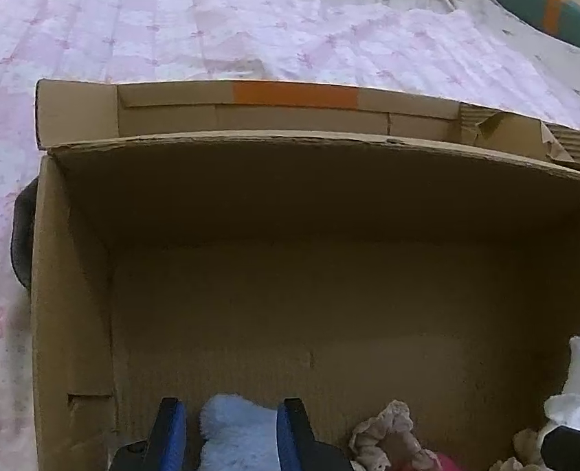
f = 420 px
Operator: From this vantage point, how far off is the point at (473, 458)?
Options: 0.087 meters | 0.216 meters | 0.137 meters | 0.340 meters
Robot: 0.216 meters
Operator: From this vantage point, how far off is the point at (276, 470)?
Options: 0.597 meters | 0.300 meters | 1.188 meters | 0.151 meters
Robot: 0.151 meters
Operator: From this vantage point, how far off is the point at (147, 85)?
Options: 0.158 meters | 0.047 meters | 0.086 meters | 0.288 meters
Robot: 0.288 meters
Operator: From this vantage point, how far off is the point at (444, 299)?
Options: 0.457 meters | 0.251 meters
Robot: 0.251 meters
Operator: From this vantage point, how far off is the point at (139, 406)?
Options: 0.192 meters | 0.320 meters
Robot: 0.192 meters
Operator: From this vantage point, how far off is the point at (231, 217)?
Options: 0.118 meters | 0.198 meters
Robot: 0.198 meters
